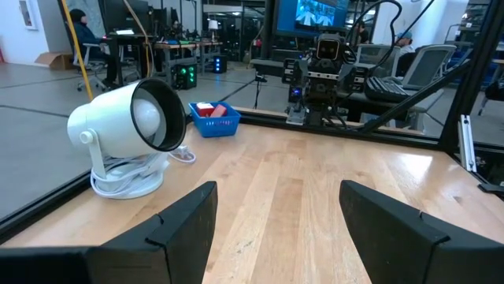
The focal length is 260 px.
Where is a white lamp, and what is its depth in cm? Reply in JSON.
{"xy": [127, 126], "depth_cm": 32.9}
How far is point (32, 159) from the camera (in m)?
2.10
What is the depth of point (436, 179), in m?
0.53
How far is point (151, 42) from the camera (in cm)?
425.0
